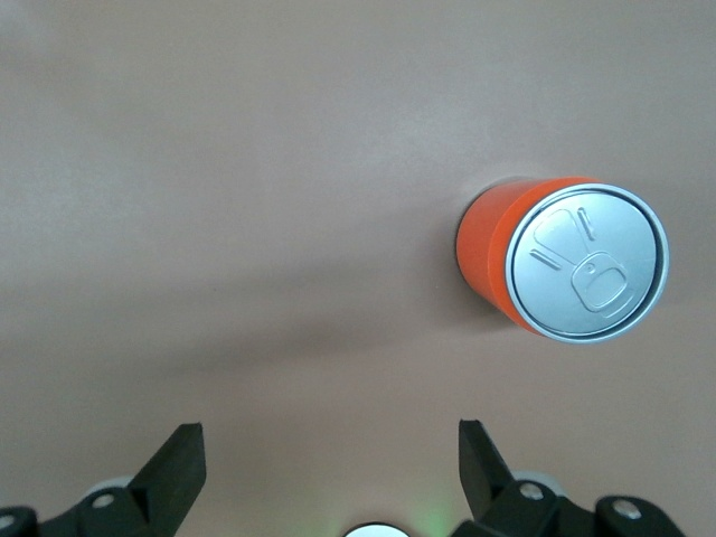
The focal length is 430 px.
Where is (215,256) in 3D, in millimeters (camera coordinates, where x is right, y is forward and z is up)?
(-215, 640, 20)

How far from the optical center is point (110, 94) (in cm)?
60.2

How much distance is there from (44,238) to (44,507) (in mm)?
450

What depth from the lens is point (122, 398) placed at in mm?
680

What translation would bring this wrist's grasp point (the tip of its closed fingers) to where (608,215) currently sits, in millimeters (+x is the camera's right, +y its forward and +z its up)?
(253, 258, 114)

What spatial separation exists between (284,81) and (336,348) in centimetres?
39.4

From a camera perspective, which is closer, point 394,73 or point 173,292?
point 394,73

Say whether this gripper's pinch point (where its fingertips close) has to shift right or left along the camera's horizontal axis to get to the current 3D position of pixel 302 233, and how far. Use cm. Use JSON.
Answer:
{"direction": "left", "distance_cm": 7.4}

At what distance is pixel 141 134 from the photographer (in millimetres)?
611

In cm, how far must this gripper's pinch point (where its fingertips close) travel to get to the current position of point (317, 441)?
57.1

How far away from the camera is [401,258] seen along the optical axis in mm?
639

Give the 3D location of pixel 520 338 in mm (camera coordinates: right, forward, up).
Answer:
(244, 658, -104)

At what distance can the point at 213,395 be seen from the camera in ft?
2.22

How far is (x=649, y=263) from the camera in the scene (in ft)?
1.41

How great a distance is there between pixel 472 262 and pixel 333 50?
34.4 centimetres

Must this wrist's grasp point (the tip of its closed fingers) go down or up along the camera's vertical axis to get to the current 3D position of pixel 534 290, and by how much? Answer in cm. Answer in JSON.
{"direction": "up", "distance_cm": 3.9}

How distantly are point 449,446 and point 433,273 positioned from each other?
28.4 centimetres

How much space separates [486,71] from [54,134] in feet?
2.02

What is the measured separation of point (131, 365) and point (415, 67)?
0.61m

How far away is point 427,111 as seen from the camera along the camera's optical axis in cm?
60.4

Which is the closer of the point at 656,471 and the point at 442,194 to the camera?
the point at 442,194

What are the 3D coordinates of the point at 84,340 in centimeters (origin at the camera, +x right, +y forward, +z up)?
(-42.7, 66.4, -10.9)

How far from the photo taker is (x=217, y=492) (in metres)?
0.71

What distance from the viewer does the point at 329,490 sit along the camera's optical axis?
2.313 ft

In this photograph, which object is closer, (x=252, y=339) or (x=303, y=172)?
(x=303, y=172)
